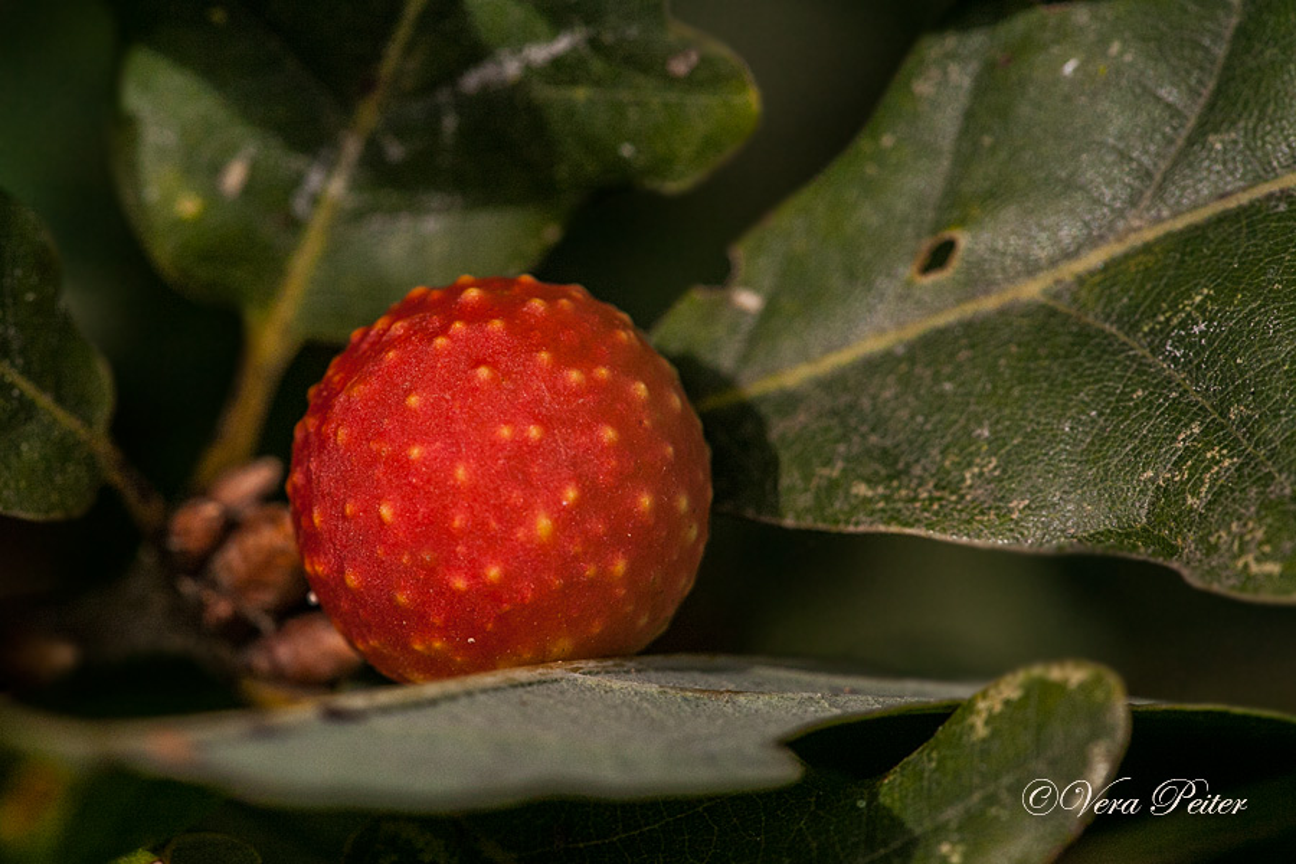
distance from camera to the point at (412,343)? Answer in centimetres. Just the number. 7.2
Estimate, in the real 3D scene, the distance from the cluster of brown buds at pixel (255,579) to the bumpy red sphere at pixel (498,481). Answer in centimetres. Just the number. 1.9
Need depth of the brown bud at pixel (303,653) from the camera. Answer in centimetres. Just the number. 8.2
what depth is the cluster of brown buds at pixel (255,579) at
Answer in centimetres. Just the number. 8.2
